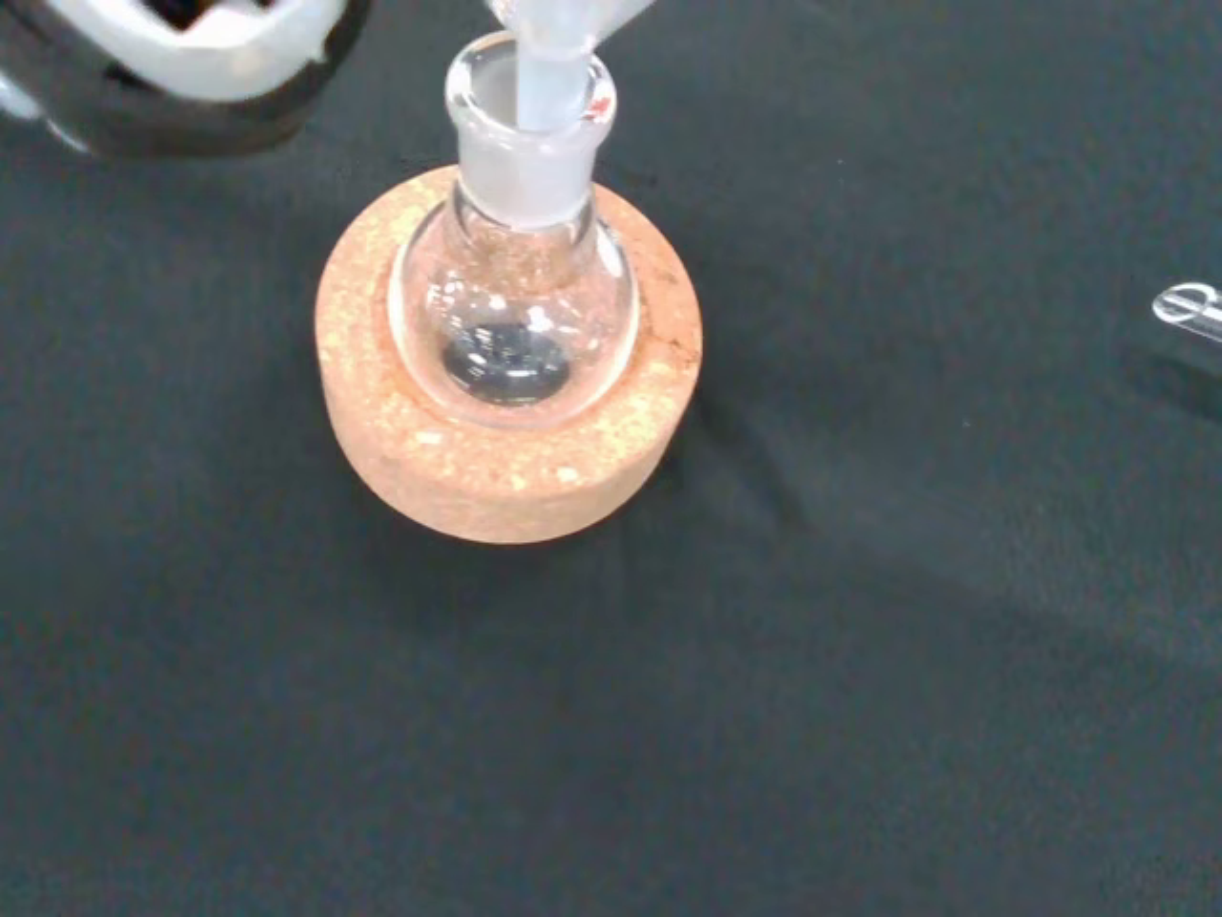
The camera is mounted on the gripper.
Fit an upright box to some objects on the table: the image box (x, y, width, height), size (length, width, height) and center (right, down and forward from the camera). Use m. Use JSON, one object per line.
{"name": "clear glass tube", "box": [390, 32, 250, 396], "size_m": [0.048, 0.034, 0.091], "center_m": [-0.018, -0.029, 0.221]}

